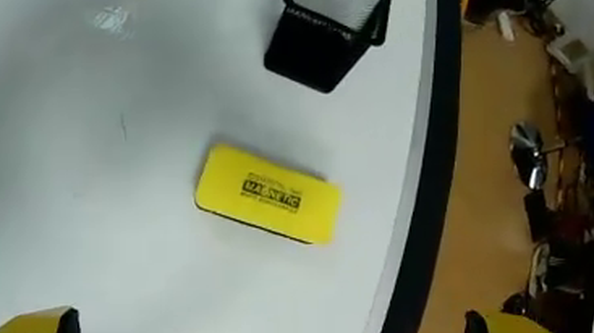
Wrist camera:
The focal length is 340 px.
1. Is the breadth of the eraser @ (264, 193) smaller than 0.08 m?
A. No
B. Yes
B.
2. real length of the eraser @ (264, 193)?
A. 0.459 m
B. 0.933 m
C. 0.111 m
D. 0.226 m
C.
